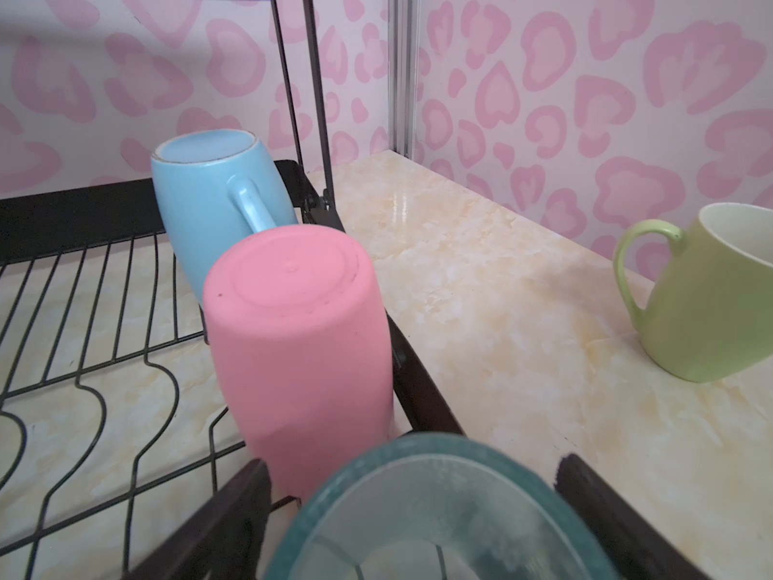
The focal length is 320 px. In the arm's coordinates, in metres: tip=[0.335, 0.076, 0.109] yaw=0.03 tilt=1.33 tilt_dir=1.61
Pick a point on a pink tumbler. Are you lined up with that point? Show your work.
Pink tumbler: at (295, 315)
Spot straight below the gripper: (410, 568)
Error right in the picture ≈ -0.036 m
Error up in the picture ≈ 0.033 m
Picture right, in the arm's axes = (cos(yaw), sin(yaw)) = (cos(0.03), sin(0.03)) = (1.000, 0.030)
Picture up, in the arm's axes = (-sin(yaw), cos(yaw)) = (-0.030, 1.000)
Move = error right × picture right + error up × picture up = -0.036 × (1.000, 0.030) + 0.033 × (-0.030, 1.000) = (-0.037, 0.032) m
Goal = tip + move = (0.335, 0.076) + (-0.037, 0.032) = (0.298, 0.108) m
Length of the move = √((-0.037)² + 0.032²) = 0.049 m
Lined up (within 0.02 m)? 0.049 ≥ 0.02, so no
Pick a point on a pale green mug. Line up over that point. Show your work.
Pale green mug: at (759, 272)
Spot straight below the gripper: (410, 568)
Error right in the picture ≈ 0.192 m
Error up in the picture ≈ 0.106 m
Picture right, in the arm's axes = (cos(yaw), sin(yaw)) = (cos(0.03), sin(0.03)) = (1.000, 0.030)
Picture up, in the arm's axes = (-sin(yaw), cos(yaw)) = (-0.030, 1.000)
Move = error right × picture right + error up × picture up = 0.192 × (1.000, 0.030) + 0.106 × (-0.030, 1.000) = (0.189, 0.112) m
Goal = tip + move = (0.335, 0.076) + (0.189, 0.112) = (0.524, 0.188) m
Length of the move = √(0.189² + 0.112²) = 0.220 m
Lined up before the move (within 0.02 m)? 0.220 ≥ 0.02, so no
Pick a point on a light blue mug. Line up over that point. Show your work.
Light blue mug: at (221, 192)
Spot straight below the gripper: (410, 568)
Error right in the picture ≈ -0.104 m
Error up in the picture ≈ 0.126 m
Picture right, in the arm's axes = (cos(yaw), sin(yaw)) = (cos(0.03), sin(0.03)) = (1.000, 0.030)
Picture up, in the arm's axes = (-sin(yaw), cos(yaw)) = (-0.030, 1.000)
Move = error right × picture right + error up × picture up = -0.104 × (1.000, 0.030) + 0.126 × (-0.030, 1.000) = (-0.108, 0.123) m
Goal = tip + move = (0.335, 0.076) + (-0.108, 0.123) = (0.227, 0.199) m
Length of the move = √((-0.108)² + 0.123²) = 0.164 m
Lined up before the move (within 0.02 m)? 0.164 ≥ 0.02, so no
